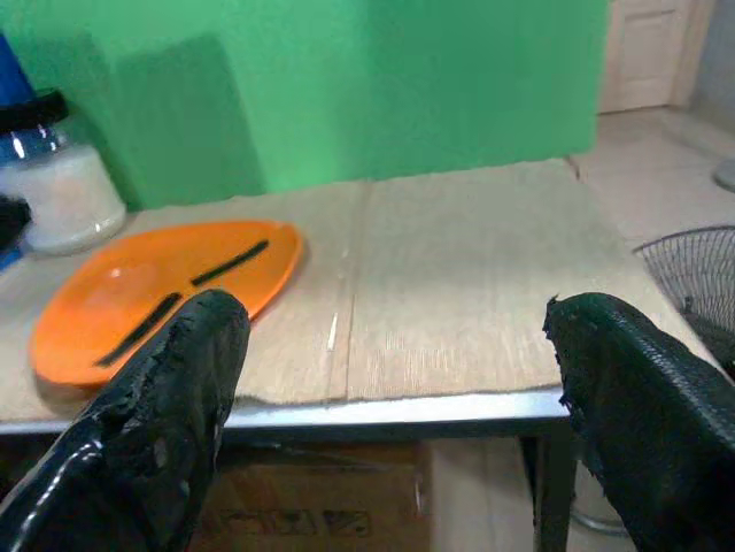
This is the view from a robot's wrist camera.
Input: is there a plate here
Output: Yes.
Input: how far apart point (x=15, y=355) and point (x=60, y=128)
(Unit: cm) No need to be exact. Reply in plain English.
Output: approx 26 cm
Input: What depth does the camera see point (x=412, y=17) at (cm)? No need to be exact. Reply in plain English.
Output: I'd say 47 cm.
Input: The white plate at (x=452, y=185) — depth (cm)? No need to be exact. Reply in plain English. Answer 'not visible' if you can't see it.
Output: not visible
